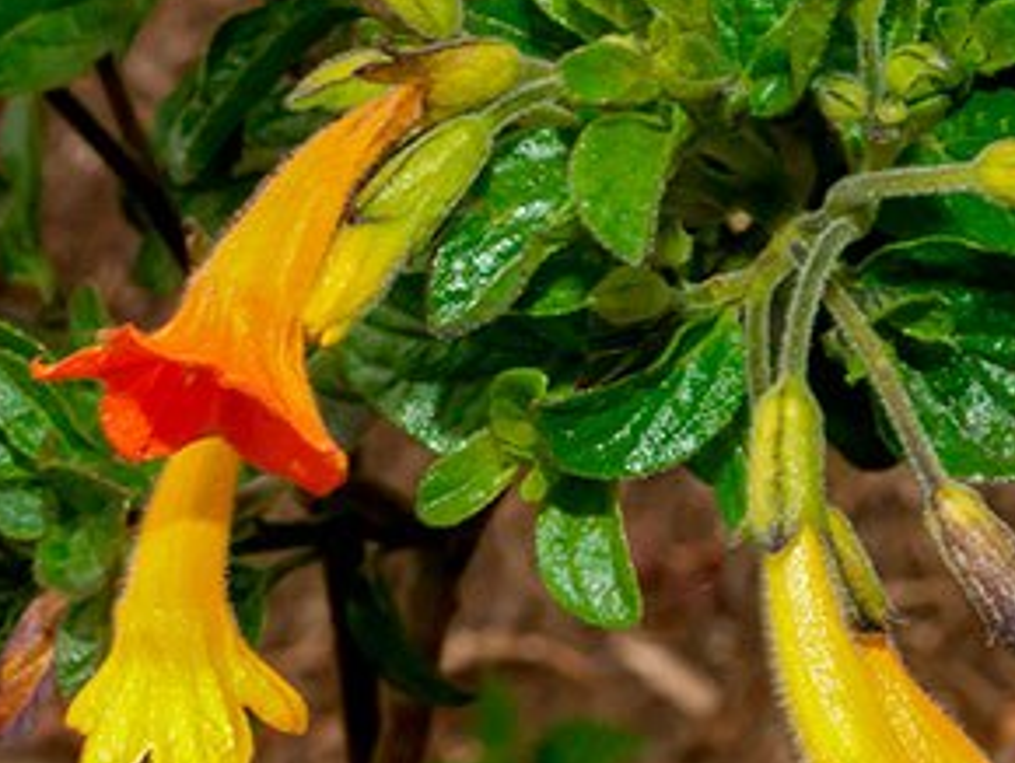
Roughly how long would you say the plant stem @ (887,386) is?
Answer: About 1.5 centimeters
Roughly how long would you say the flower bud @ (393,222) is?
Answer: About 1.8 centimeters
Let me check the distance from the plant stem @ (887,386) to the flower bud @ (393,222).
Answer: About 3.4 centimeters
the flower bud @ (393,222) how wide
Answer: About 0.5 centimeters
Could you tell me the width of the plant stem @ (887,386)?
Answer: About 0.2 centimeters
